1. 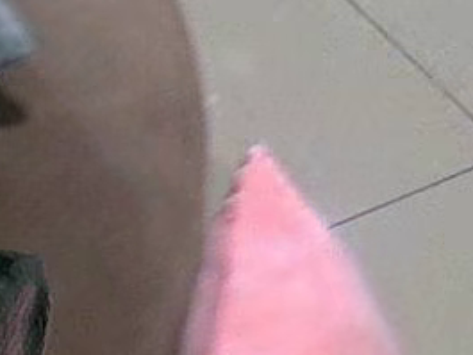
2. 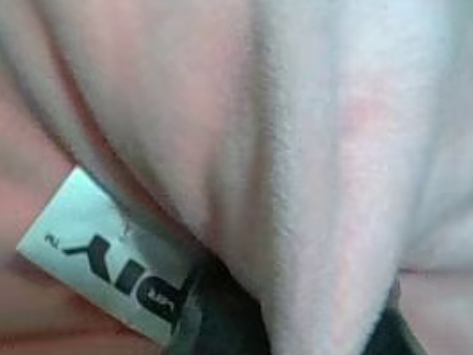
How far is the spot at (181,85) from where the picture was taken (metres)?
0.082 meters
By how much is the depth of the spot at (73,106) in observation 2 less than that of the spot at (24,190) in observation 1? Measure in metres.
0.284 meters
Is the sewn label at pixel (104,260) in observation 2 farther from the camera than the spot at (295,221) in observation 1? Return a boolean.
False
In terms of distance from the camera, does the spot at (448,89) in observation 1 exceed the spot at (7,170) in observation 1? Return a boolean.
True
